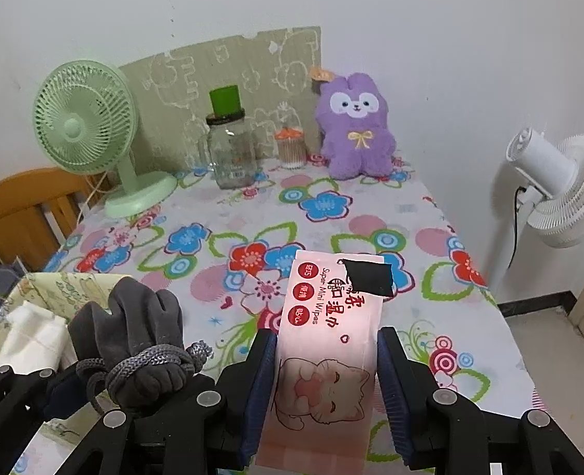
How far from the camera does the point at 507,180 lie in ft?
2.309

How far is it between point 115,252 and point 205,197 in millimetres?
194

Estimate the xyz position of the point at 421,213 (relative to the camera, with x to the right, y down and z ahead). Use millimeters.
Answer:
(193, -38, 451)

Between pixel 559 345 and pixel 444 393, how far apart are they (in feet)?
4.429

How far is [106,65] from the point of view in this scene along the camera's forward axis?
1.289ft

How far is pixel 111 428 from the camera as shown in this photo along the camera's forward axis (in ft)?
0.201

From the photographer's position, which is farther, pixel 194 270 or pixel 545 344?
pixel 545 344

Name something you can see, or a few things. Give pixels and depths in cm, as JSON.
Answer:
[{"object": "pink wipes pack", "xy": [329, 347], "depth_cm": 11.2}]

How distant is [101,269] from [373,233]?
1.376 ft

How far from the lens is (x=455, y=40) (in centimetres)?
52.1

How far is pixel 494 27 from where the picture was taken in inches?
19.09

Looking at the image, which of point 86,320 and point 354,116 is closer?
point 86,320

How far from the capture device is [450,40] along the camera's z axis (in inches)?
20.60

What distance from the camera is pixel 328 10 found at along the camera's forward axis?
0.513 meters

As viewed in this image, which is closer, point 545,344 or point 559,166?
point 559,166

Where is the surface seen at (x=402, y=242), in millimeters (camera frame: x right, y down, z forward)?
(144, 6, 400)

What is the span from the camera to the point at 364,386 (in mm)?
103

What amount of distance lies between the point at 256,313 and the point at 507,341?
26.6 centimetres
